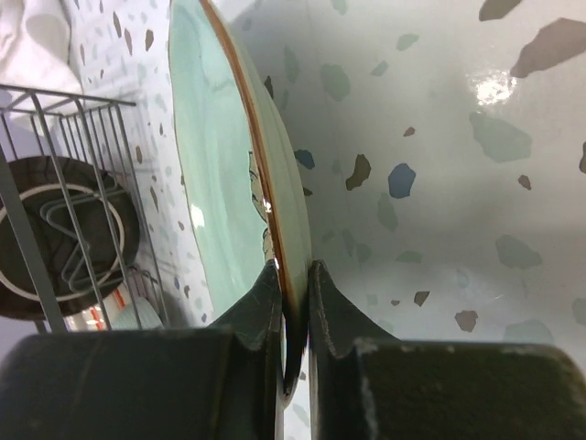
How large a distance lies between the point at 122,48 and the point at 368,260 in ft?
0.947

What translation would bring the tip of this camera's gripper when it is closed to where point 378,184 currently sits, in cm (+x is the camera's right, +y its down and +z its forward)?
(3.6, -3.6, 1.0)

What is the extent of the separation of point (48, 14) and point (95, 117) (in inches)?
4.41

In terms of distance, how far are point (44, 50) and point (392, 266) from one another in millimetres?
490

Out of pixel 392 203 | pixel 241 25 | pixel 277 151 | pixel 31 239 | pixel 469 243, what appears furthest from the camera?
pixel 31 239

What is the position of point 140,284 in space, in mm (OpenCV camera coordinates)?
(-201, 74, 450)

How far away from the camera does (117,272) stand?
0.382 meters

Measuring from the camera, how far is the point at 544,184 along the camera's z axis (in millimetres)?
114

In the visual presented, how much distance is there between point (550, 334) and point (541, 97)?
3.15 inches

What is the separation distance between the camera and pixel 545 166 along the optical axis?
11.2cm

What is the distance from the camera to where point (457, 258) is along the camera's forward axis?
0.467 ft

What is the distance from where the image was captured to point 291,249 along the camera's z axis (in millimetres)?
113

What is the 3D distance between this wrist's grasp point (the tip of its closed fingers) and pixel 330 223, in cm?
4.6

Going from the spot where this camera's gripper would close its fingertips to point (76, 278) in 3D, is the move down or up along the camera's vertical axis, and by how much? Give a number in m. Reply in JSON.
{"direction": "down", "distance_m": 0.032}

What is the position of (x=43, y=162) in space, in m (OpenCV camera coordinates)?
(-0.233, -0.057, 0.323)

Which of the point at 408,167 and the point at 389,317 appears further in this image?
the point at 389,317

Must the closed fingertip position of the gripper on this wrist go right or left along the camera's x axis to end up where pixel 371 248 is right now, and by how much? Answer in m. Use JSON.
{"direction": "right", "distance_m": 0.035}

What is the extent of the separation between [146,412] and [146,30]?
30.8cm

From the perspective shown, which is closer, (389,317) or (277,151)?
(277,151)

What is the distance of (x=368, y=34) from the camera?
14.2 cm

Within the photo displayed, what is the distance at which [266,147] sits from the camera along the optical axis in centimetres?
10.3

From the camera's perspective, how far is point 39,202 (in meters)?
0.312

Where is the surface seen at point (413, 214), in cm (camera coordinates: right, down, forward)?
(4.7, -0.5, 15.1)

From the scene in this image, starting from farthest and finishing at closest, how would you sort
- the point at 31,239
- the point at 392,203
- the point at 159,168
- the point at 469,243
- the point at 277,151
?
the point at 159,168, the point at 31,239, the point at 392,203, the point at 469,243, the point at 277,151

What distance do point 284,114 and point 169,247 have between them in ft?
0.741

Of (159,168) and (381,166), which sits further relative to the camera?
(159,168)

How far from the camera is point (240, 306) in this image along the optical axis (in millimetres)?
95
